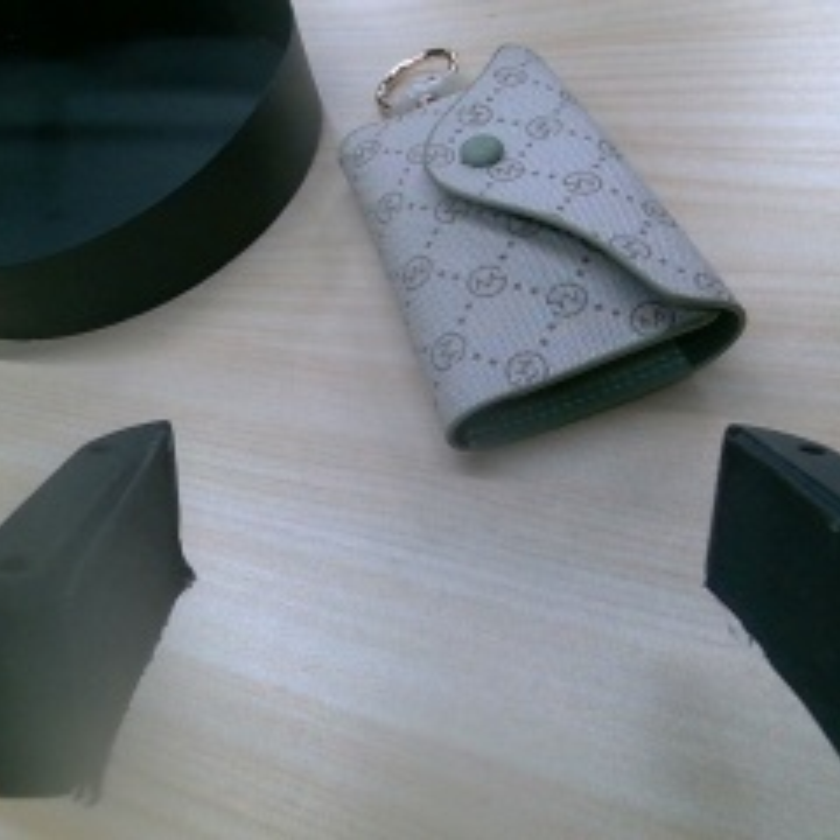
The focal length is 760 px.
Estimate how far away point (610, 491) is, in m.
0.157
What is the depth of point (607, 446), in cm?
16.3
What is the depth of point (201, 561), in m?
0.170
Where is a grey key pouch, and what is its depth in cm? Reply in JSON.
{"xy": [537, 246], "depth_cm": 16.8}
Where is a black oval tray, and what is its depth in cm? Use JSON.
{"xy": [71, 288], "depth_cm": 20.5}
